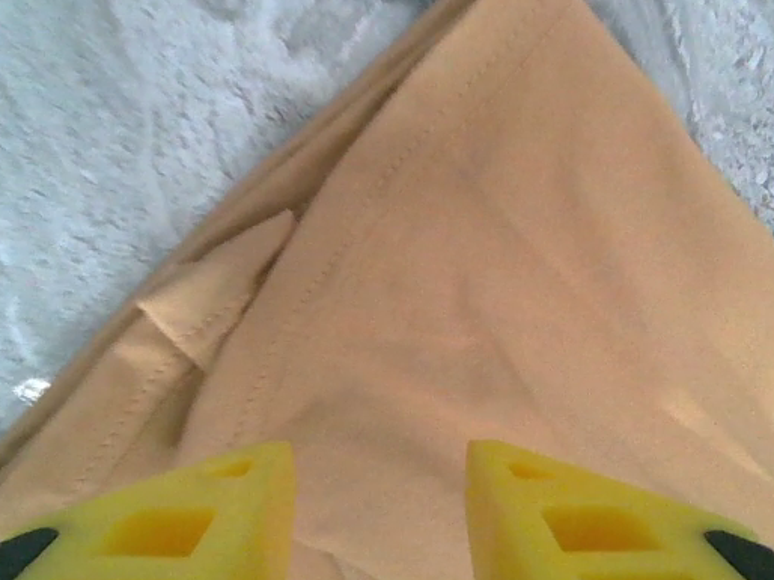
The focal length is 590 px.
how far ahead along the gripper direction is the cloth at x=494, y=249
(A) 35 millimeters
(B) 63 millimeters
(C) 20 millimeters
(B) 63 millimeters
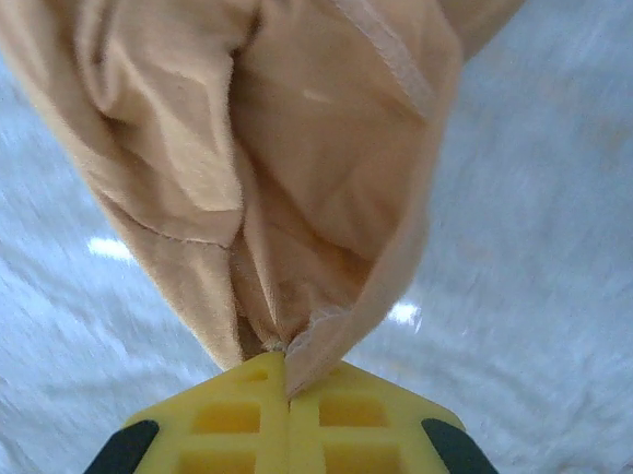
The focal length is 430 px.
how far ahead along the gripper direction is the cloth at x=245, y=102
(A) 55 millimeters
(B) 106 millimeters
(A) 55 millimeters
